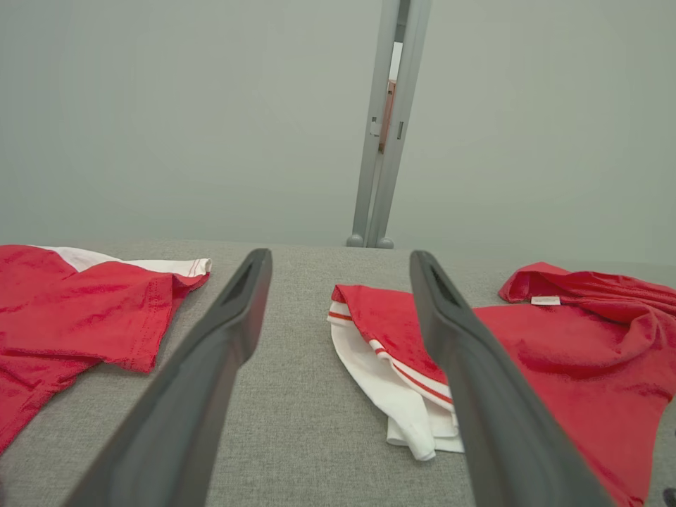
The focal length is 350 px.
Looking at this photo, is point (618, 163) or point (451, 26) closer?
point (451, 26)

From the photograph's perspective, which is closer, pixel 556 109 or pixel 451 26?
pixel 451 26

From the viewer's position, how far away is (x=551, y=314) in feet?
1.119

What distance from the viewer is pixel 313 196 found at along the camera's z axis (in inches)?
29.45

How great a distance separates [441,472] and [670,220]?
3.517 feet

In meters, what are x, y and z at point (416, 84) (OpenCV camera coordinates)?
(0.151, -0.325, 0.652)

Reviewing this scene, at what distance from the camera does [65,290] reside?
0.959 ft

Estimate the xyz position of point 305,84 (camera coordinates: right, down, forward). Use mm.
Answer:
(-61, -320, 639)

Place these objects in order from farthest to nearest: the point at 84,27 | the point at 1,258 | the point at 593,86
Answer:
the point at 593,86
the point at 84,27
the point at 1,258

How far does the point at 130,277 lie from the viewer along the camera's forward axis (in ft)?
1.015

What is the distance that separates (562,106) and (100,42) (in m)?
0.893

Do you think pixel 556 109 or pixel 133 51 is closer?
pixel 133 51

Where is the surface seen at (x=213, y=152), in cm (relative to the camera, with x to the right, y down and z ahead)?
(-24.9, -20.3, 67.8)

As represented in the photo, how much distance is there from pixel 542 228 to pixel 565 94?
1.006 feet

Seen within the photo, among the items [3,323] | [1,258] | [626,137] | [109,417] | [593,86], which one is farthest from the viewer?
[626,137]

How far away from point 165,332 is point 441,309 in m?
0.251

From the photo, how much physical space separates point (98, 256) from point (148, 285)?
112mm

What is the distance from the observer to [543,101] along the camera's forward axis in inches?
27.28

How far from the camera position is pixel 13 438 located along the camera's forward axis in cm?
19.6

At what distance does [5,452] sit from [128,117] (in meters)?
0.608

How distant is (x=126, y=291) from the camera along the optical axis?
27.8 cm

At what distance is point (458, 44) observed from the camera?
2.049 ft

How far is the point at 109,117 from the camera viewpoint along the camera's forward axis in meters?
0.621
